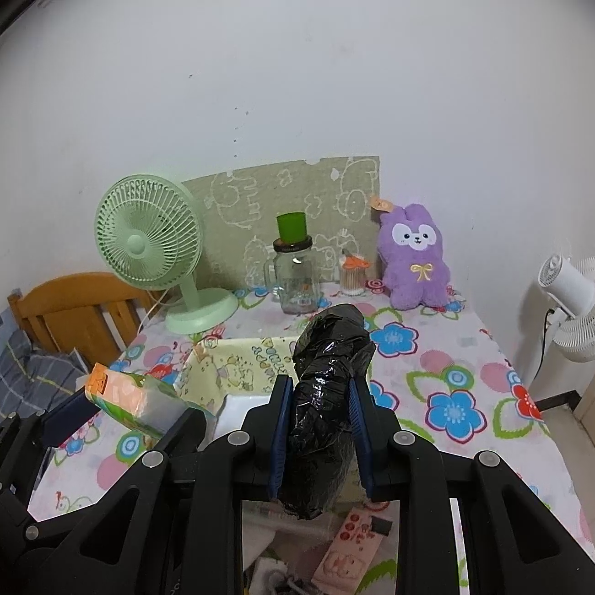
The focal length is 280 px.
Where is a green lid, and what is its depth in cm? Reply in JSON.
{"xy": [292, 224], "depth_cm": 46.7}
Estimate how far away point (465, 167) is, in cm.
50.8
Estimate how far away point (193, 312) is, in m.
0.552
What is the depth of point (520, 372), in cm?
80.3
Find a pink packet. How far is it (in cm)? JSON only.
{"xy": [350, 544], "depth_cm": 18.6}
